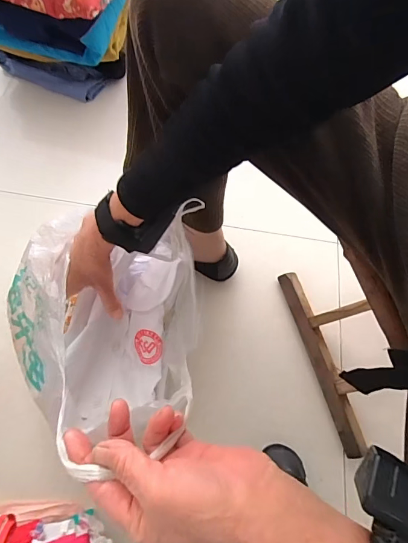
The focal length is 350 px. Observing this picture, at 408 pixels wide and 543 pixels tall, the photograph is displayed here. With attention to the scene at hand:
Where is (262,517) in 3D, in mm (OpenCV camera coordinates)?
(33, 137, 233)

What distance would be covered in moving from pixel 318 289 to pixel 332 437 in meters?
0.233

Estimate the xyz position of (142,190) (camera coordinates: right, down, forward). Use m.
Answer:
(-0.065, -0.088, 0.364)

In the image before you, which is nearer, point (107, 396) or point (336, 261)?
point (107, 396)

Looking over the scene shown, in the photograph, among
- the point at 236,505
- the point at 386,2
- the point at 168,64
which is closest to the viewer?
the point at 386,2

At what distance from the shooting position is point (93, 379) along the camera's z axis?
0.547 meters

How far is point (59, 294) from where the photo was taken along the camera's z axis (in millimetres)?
419

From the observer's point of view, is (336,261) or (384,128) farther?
(336,261)

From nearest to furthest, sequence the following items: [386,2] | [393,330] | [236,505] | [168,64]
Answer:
[386,2] → [236,505] → [168,64] → [393,330]

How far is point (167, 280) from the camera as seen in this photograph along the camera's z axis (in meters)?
0.518

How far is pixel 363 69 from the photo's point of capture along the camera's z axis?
7.63 inches

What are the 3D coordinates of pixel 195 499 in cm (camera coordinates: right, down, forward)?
(-0.5, 13.0, 23.7)

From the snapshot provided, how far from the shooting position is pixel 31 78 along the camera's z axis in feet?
2.573

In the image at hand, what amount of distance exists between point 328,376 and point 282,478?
38.9 centimetres

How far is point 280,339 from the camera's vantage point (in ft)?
2.152

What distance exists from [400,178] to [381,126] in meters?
0.056

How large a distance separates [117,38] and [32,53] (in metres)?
0.193

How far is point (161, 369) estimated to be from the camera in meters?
0.537

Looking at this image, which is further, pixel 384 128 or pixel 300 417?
pixel 300 417

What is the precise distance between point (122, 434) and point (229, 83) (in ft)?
0.931

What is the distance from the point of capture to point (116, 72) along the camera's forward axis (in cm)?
75.6

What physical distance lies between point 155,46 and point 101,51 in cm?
47.6

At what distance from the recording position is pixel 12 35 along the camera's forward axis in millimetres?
657
